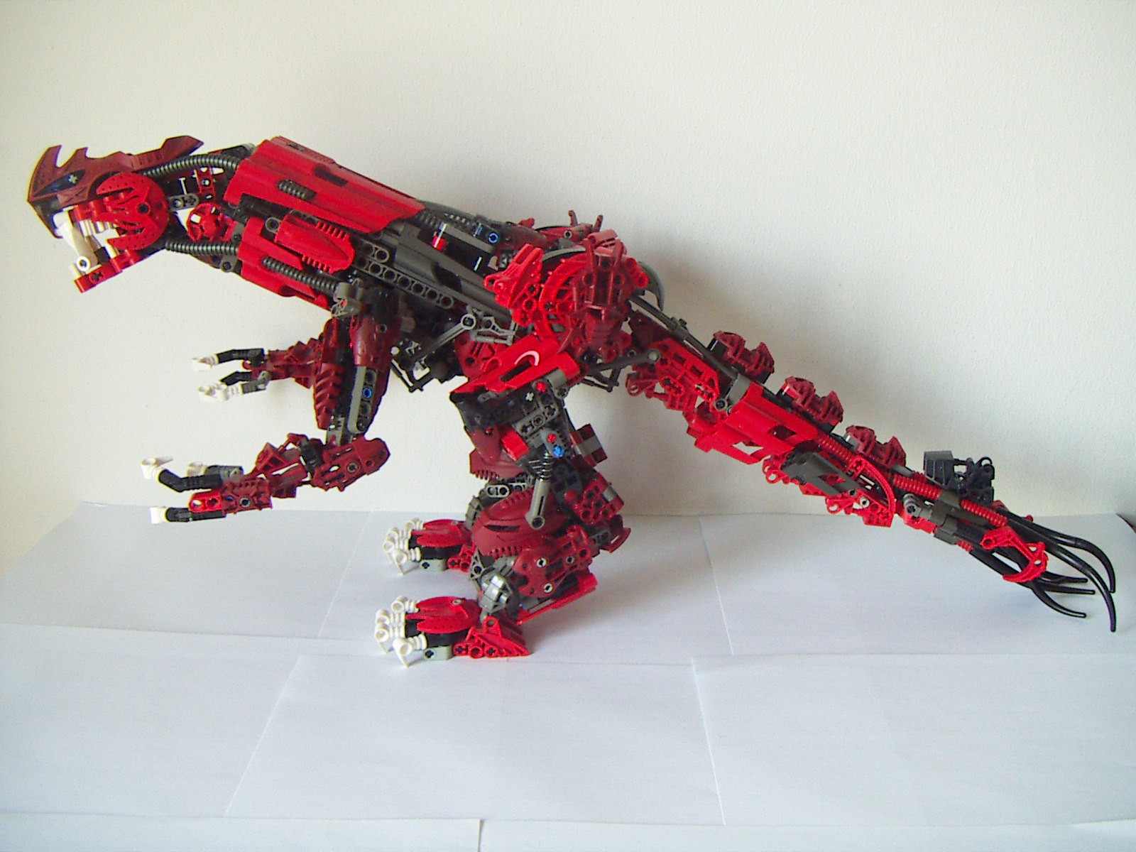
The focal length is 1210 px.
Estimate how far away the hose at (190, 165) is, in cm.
65.5
